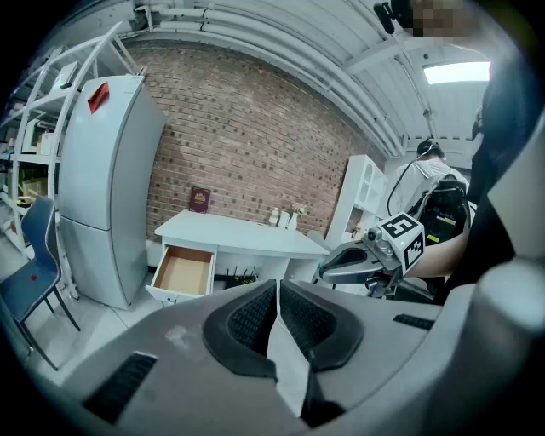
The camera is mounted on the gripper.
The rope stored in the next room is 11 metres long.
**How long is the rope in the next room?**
11 metres

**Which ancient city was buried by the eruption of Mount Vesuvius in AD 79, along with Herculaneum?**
Pompeii was buried by the eruption.

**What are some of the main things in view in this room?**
A fridge, chair, desk, shelves, gripper and people

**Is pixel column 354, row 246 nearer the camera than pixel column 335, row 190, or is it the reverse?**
It looks like pixel column 354, row 246 is nearer.

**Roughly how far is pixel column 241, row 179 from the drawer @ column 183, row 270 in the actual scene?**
About 90 cm apart.

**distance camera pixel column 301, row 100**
I'd say 119 cm.

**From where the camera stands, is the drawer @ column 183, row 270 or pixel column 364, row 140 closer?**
the drawer @ column 183, row 270

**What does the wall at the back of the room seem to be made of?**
It seems to be made of bricks.

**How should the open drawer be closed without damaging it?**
Push it gently and evenly from the middle of its front until it is shut.

